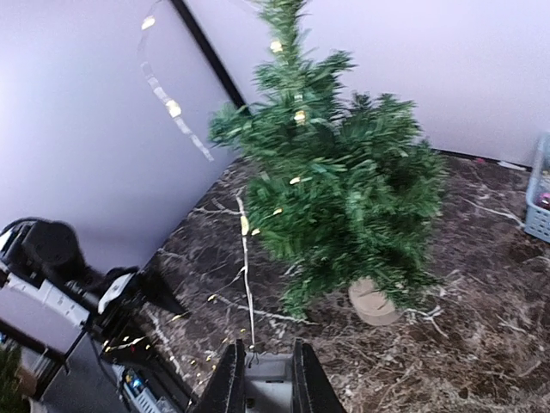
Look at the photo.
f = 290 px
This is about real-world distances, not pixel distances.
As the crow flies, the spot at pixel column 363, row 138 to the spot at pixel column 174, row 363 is 56.8 centimetres.
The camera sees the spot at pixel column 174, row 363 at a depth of 53.9 centimetres.
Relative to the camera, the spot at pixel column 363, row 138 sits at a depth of 21.7 centimetres.
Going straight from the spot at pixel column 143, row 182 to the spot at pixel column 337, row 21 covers 66.1 centimetres.
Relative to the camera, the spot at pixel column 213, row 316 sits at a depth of 58.4 centimetres.
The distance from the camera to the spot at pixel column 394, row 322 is 41.8 centimetres.
